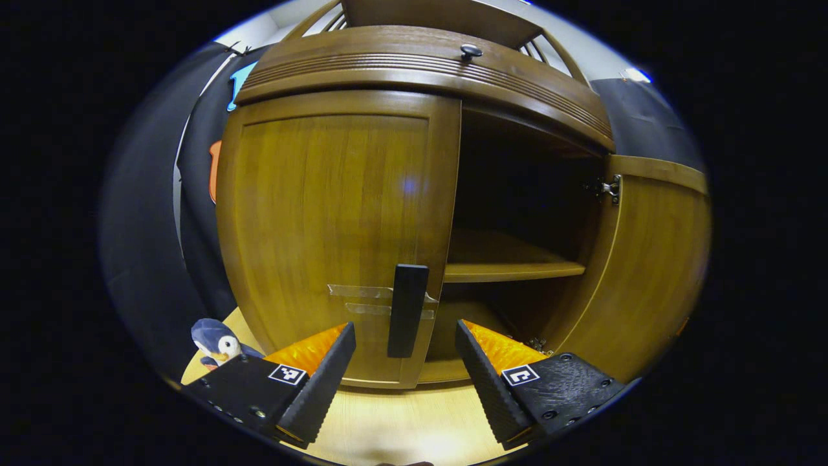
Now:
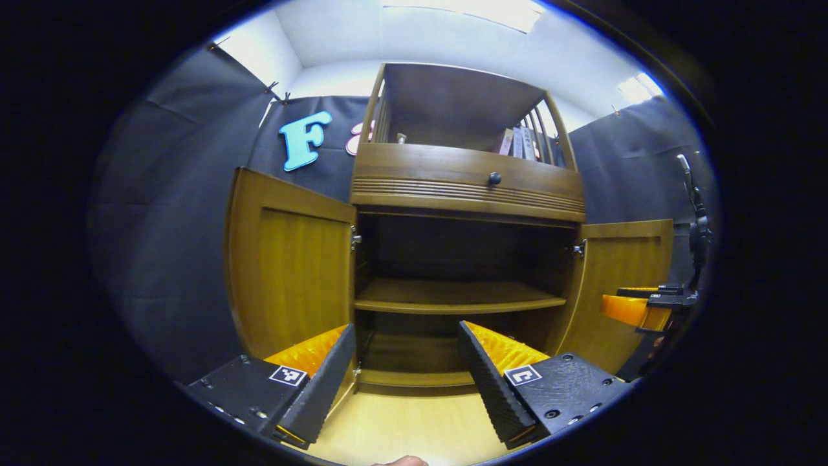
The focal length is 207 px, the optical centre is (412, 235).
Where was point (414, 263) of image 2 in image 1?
hidden
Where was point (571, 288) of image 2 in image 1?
[595, 250]
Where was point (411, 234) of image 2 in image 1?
hidden
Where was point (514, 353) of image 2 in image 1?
on the gripper
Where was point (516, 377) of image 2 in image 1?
on the gripper
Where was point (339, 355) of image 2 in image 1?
on the gripper
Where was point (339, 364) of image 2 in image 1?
on the gripper
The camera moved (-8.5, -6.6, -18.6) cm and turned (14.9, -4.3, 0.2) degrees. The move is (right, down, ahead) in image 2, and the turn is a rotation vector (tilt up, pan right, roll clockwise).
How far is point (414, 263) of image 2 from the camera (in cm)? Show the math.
In image 1: hidden, so can't triangulate
Depth ≈ 71.2 cm
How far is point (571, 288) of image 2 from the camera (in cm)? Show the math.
In image 1: (595, 250)
Lens distortion: too large to triangulate
Depth ≈ 37.9 cm
